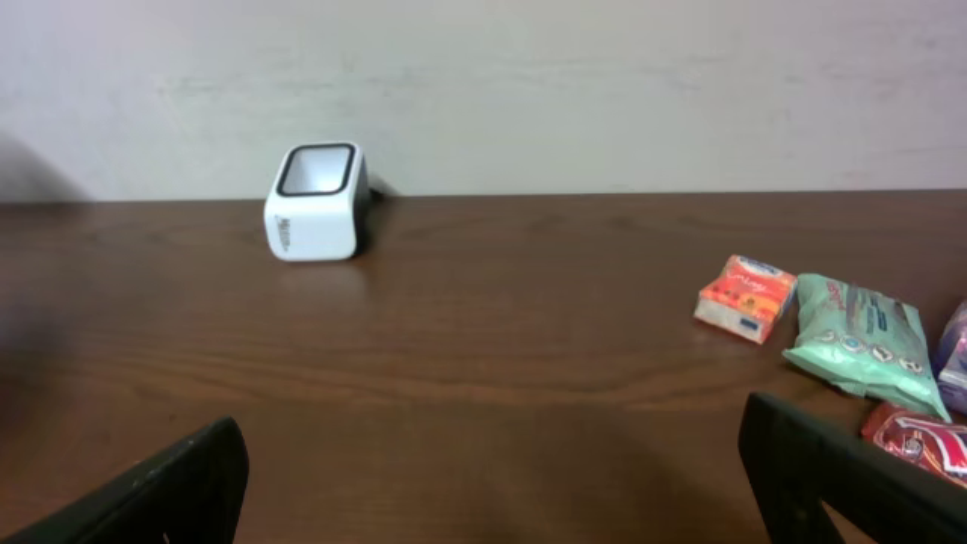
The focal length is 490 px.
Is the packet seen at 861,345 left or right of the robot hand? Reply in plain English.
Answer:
With the gripper as reference, the packet seen at 861,345 sits to the right.
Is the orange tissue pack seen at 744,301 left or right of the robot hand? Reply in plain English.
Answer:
With the gripper as reference, the orange tissue pack seen at 744,301 sits to the right.
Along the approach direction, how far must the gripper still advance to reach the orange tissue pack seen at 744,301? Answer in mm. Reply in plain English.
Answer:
In the pointing direction, the distance still to close between the jaws and the orange tissue pack seen at 744,301 is 253 millimeters.
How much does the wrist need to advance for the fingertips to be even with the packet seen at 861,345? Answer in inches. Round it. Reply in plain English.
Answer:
Moving straight along its axis, the tool tip reaches the level of the packet seen at 861,345 after 7 inches.
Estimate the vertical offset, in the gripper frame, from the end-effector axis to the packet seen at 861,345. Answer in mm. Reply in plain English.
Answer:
The TCP, moving up or down in the gripper frame to center on the packet seen at 861,345, needs to go 99 millimeters down.
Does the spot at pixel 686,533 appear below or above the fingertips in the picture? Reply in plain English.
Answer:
The spot at pixel 686,533 appears below the fingertips in the picture.
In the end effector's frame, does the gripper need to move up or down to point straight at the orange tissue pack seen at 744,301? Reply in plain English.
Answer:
To aim directly at the orange tissue pack seen at 744,301, the end effector must shift, in its own frame, down.
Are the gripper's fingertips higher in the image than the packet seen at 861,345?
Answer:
No.
